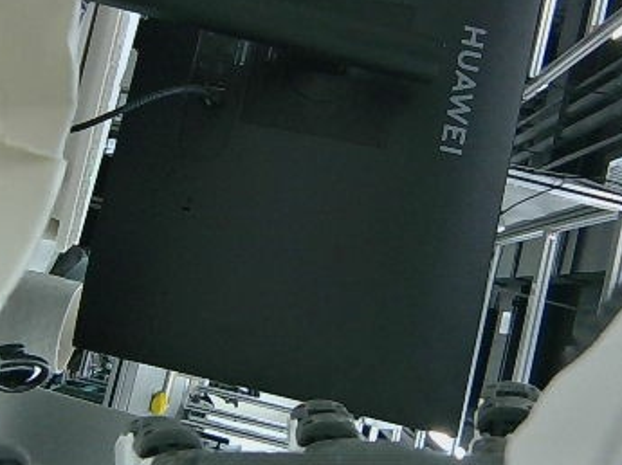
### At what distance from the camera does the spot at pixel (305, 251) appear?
0.655 meters.

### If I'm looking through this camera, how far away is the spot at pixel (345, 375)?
0.648 meters.

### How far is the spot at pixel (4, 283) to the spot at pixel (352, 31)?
0.466 meters.

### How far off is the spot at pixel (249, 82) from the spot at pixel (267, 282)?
0.162 meters.

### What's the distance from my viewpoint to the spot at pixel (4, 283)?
0.167 meters.

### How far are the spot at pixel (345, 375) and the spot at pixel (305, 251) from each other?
0.101 meters.

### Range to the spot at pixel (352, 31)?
0.597 meters.

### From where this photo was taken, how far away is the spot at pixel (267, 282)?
0.655 meters.

